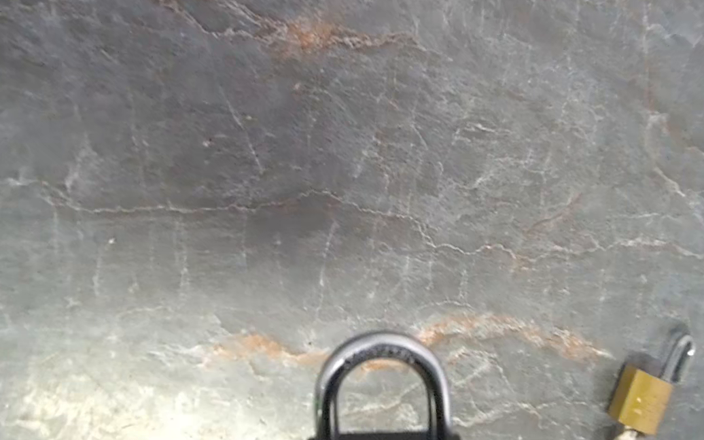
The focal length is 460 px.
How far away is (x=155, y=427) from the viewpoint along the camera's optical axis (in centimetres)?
15.4

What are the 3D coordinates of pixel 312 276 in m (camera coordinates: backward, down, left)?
(-0.162, 0.018, 0.013)

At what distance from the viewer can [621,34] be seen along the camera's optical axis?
0.19 metres

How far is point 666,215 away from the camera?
8.13 inches

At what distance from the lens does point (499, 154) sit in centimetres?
17.8

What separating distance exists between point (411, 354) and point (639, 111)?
16.8cm

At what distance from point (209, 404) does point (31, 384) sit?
0.05m

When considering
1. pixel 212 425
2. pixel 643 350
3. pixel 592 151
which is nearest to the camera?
pixel 212 425

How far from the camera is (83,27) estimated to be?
0.14 metres

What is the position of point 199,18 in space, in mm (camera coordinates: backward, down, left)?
(-144, -58, 46)

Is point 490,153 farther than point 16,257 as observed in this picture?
Yes

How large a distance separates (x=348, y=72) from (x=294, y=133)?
0.03m

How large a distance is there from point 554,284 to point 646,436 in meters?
0.10

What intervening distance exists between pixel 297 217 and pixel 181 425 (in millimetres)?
75

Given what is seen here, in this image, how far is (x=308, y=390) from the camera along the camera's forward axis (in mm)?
167

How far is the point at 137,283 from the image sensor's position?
147 mm

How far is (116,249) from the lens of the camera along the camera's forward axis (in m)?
0.14

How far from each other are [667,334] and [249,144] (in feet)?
0.69

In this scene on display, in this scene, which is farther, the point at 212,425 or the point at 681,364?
the point at 681,364

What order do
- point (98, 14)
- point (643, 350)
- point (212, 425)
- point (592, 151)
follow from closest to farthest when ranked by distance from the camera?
1. point (98, 14)
2. point (212, 425)
3. point (592, 151)
4. point (643, 350)

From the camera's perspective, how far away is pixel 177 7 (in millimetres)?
142

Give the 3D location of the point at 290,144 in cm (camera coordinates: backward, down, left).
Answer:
(-15.5, -2.4, 2.0)

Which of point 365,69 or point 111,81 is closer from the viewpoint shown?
point 111,81
